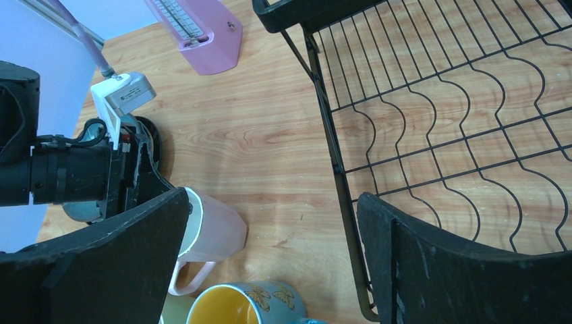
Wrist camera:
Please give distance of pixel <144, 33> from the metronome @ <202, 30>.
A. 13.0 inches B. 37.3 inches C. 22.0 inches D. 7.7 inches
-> A
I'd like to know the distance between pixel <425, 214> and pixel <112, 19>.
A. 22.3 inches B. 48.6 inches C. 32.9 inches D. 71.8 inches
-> C
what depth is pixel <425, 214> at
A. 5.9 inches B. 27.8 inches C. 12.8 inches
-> C
